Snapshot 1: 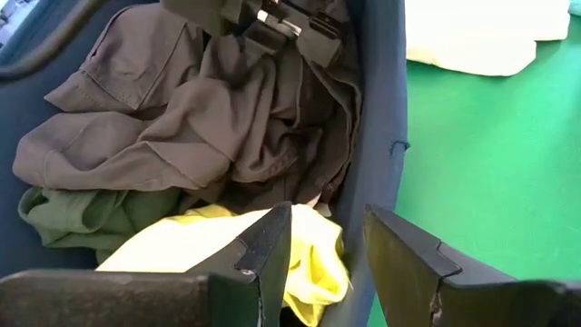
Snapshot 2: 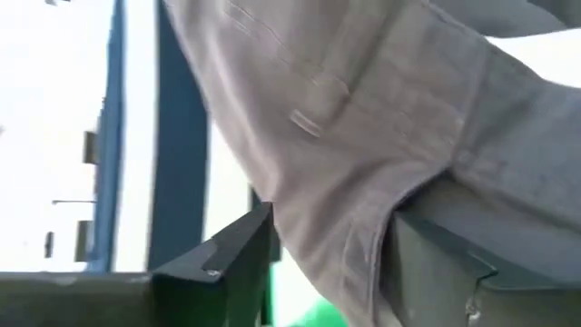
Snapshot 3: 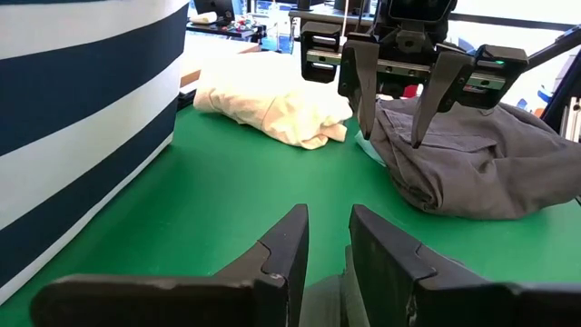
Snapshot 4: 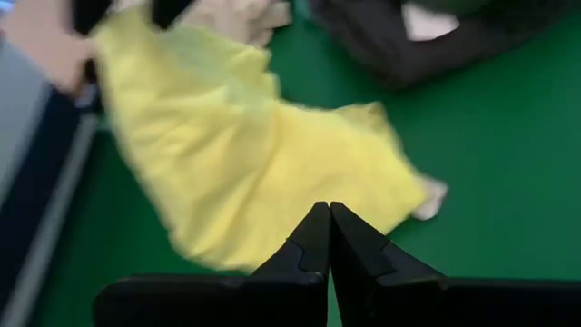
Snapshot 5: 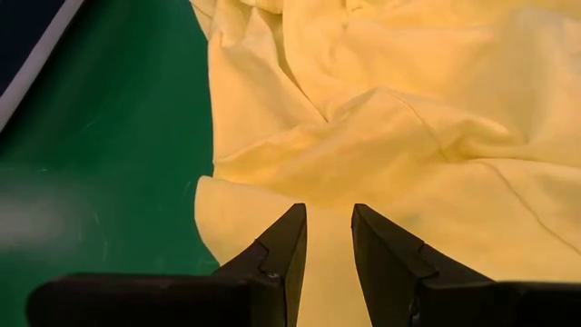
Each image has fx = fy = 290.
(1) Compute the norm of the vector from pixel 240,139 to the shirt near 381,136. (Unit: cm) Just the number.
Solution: 10.8
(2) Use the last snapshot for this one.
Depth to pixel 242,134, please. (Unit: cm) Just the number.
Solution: 22.3
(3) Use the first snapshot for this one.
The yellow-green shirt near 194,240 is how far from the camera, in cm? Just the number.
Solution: 22.5
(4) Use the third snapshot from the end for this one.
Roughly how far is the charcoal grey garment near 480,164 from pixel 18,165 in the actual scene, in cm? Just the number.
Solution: 49.6
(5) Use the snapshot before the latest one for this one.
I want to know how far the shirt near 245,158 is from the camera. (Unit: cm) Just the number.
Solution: 22.5
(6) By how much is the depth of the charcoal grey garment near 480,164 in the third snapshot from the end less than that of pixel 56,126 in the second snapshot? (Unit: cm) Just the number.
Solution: 294.2
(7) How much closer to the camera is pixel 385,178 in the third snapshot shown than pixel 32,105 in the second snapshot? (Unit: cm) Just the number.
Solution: 280.9
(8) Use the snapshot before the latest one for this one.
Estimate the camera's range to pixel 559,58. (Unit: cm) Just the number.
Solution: 25.4
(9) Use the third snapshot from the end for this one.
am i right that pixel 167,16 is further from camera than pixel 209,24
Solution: no
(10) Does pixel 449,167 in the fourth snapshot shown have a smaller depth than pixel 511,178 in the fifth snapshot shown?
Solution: no
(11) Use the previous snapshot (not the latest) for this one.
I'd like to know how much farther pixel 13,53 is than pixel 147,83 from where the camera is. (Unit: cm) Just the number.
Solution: 14.7
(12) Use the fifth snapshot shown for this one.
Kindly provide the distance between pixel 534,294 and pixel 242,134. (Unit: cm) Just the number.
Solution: 20.4
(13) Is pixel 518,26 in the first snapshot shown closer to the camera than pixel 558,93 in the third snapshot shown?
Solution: yes
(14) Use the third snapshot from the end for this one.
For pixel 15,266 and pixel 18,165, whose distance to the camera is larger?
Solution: pixel 15,266
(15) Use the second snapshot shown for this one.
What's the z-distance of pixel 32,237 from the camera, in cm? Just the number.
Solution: 306.1
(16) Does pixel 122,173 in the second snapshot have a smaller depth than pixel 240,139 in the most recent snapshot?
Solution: no
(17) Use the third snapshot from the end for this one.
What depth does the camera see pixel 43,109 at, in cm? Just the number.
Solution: 21.3
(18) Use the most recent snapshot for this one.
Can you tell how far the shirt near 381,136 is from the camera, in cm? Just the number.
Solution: 15.8
